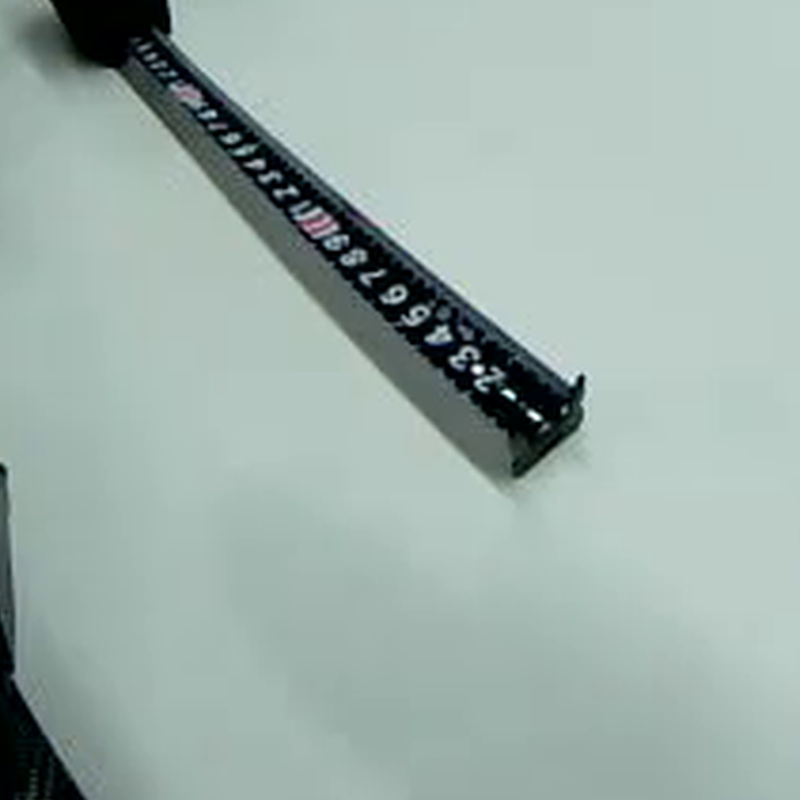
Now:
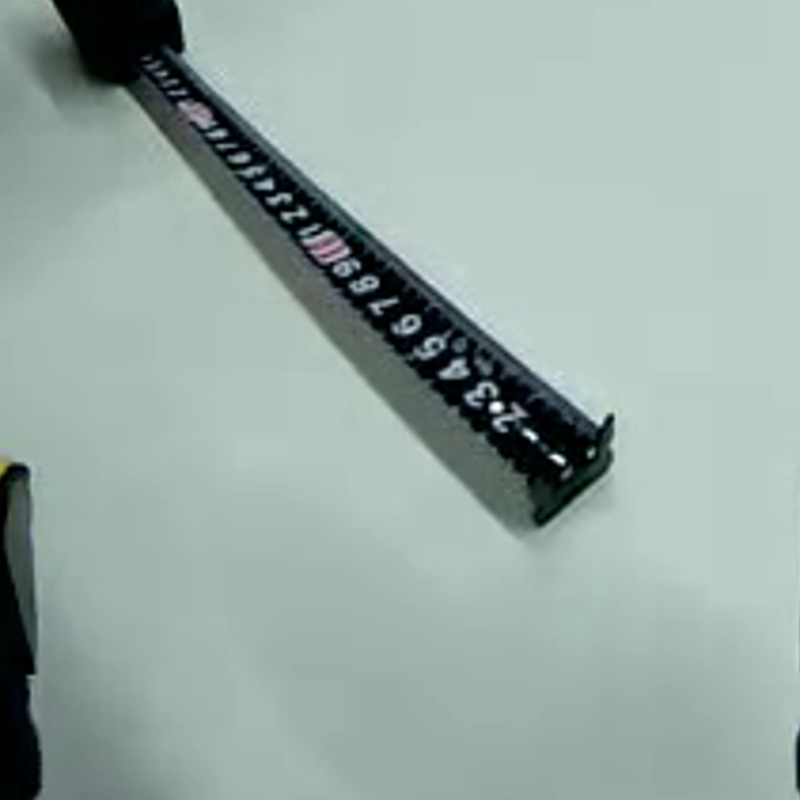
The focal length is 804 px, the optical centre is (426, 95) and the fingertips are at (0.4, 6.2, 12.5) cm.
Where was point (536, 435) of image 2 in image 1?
[515, 394]
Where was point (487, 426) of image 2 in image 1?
[470, 387]
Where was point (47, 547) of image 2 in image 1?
[23, 546]
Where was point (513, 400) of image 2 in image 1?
[493, 363]
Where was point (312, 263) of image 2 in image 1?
[305, 238]
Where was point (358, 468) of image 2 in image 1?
[352, 430]
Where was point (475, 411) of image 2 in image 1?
[459, 373]
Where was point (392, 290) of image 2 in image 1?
[380, 262]
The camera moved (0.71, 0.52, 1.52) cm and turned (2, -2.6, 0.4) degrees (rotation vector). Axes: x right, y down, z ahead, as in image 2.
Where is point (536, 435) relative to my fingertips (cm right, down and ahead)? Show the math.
In image 1: (515, 394)
Lens distortion: too large to triangulate
Estimated depth ~ 16.8 cm
Right of the camera ~ 2.5 cm
Down from the camera ~ 7.6 cm
Offset = (right, down, depth) - fingertips = (2.5, 7.6, 16.8) - (0.4, 6.2, 12.5) = (2.1, 1.4, 4.3) cm
Would the fingertips close on that exact spot? no
